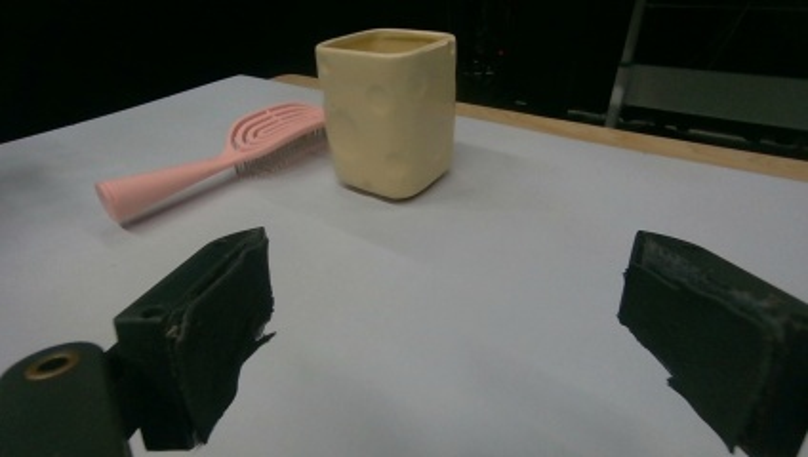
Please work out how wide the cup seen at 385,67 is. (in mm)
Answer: 96 mm
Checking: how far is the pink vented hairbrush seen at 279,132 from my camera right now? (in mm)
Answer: 372 mm
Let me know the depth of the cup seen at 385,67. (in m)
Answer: 0.261 m
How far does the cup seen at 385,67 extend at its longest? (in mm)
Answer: 139 mm
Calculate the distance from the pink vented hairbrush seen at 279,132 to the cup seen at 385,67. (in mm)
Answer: 150 mm
